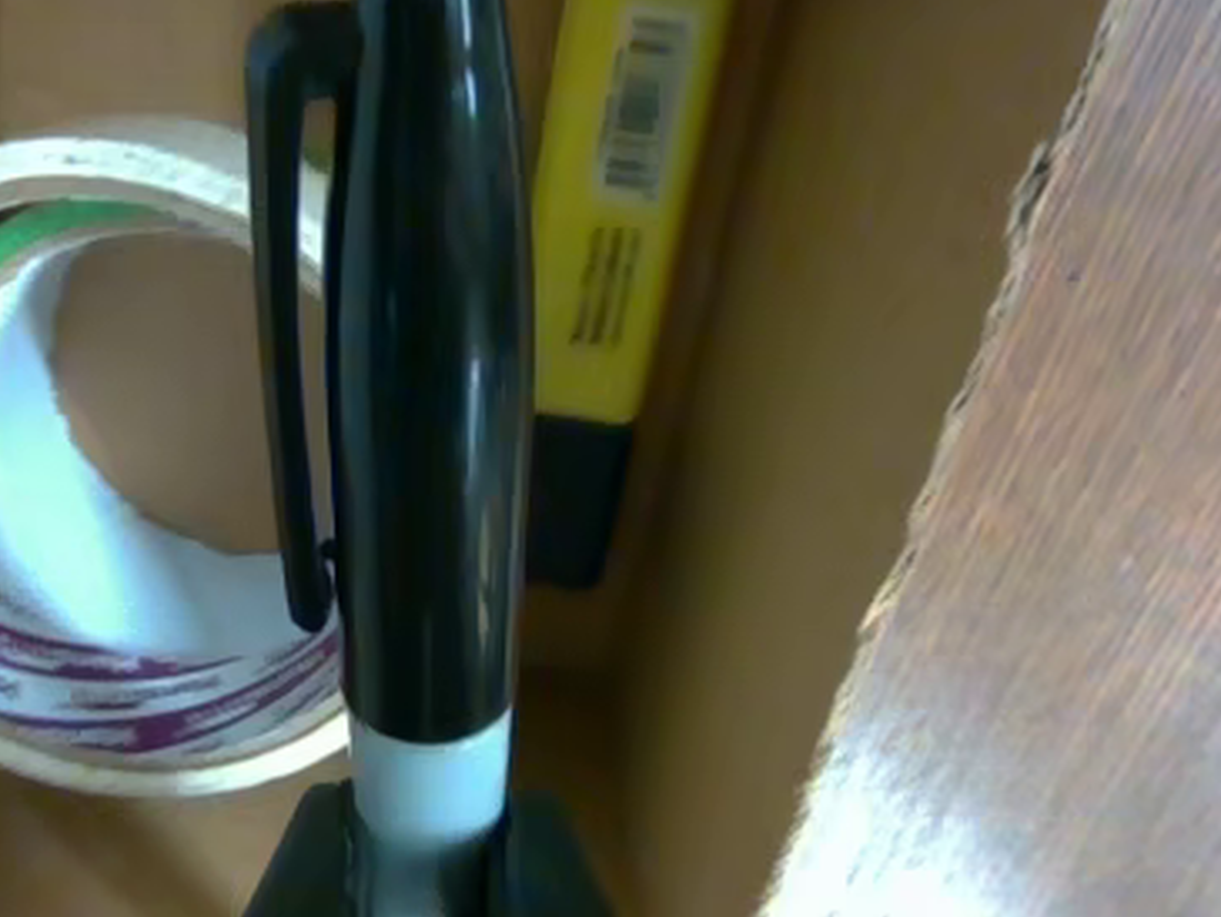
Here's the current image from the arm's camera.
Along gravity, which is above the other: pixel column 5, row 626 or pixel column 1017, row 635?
pixel column 5, row 626
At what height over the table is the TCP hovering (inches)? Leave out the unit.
4.7
